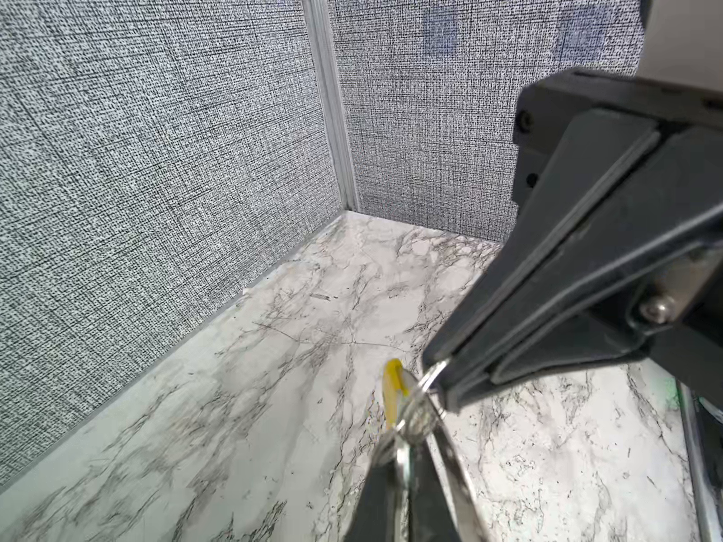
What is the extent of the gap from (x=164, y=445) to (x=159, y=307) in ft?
0.73

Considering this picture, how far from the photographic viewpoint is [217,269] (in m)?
0.63

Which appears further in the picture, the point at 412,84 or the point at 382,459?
the point at 412,84

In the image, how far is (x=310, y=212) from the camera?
0.80 metres

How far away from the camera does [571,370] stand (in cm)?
8.3

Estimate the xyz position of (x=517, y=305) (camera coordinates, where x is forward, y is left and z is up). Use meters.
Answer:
(0.063, -0.035, -0.007)

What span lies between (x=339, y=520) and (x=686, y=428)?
0.42 m

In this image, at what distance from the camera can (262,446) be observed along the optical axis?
1.294ft

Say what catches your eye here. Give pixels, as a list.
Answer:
- yellow sleeve (392,394)
- keyring (417,405)

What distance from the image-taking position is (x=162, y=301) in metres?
0.56

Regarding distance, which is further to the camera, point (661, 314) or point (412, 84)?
point (412, 84)

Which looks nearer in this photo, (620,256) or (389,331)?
(620,256)

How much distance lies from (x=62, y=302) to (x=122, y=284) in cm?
6.6

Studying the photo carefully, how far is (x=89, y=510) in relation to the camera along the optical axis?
381 millimetres

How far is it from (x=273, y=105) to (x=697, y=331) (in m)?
0.72

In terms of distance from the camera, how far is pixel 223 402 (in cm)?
45.6

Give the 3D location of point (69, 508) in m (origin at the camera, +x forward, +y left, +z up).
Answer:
(0.387, 0.331, -0.255)

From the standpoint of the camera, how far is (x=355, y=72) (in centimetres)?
69.5
